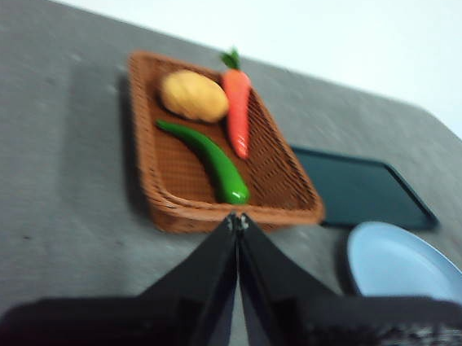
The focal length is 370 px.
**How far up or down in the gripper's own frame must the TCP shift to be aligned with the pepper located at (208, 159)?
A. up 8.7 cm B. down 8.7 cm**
B

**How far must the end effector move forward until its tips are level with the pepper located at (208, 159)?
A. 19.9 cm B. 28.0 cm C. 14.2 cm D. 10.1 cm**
B

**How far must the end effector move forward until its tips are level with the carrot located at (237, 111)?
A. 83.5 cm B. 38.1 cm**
B

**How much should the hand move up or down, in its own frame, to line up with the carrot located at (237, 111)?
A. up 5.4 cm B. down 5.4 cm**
B

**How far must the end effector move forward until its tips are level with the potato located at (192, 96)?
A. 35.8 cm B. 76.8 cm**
A

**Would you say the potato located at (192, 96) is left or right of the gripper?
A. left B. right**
A

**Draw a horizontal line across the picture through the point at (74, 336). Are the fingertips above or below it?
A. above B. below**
A

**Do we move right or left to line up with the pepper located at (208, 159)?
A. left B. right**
A

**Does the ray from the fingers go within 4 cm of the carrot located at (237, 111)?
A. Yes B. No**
B

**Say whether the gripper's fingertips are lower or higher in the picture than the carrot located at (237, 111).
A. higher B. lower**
B

